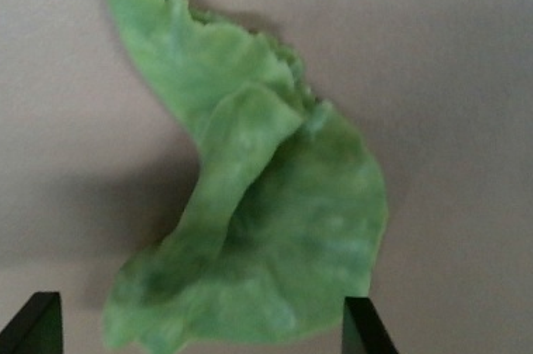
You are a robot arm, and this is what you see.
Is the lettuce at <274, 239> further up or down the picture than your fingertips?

up

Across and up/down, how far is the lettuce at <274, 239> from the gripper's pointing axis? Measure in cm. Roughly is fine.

right: 2 centimeters, up: 2 centimeters

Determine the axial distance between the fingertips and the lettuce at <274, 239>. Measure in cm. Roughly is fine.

2 centimeters

